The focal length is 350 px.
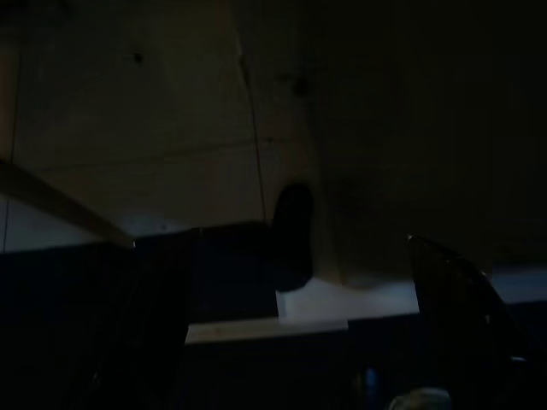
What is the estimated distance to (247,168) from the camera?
577mm

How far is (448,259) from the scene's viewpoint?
86 mm

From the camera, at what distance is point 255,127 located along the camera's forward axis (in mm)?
591

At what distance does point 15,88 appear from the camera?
28.49 inches

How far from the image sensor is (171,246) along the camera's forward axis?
9.5 cm

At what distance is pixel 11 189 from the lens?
293 millimetres

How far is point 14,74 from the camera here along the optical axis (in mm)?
733

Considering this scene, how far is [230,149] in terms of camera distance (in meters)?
0.591
